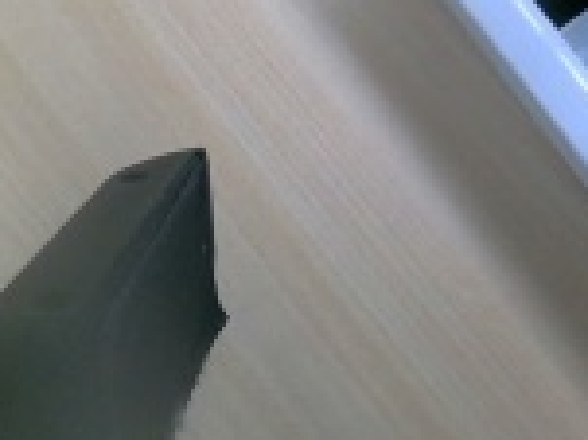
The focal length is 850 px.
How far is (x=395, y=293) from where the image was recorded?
21.3 cm

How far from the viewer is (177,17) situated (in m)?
0.226

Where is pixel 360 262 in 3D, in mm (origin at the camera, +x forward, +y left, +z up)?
(215, -17, -11)

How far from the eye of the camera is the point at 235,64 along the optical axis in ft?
0.730

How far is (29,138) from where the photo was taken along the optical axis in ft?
0.761

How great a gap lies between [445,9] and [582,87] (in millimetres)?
91

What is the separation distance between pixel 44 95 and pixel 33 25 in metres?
0.019

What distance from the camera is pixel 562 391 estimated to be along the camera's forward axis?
0.673 feet

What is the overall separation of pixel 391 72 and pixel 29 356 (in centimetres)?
15.9

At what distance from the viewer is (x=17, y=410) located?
0.233 feet

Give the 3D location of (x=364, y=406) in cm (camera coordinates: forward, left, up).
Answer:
(21.4, -1.8, -4.6)

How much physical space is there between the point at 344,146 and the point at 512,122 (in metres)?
0.043

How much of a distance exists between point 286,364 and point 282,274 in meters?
0.022

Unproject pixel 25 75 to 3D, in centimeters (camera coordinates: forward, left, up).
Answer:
(23.3, 7.0, 3.9)

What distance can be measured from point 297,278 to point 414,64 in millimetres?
62

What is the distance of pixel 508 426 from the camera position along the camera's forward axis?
0.680 ft

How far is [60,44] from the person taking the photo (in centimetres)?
23.1

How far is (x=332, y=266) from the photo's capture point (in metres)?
0.216
